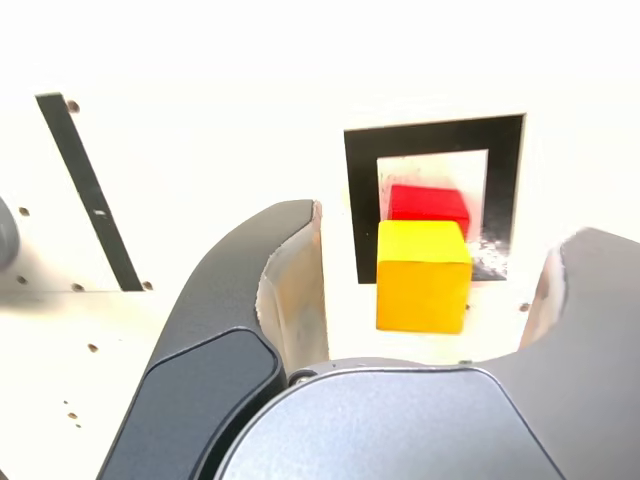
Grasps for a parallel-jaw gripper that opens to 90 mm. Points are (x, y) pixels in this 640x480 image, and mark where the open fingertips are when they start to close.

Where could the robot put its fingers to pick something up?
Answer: [[354, 256], [480, 266]]

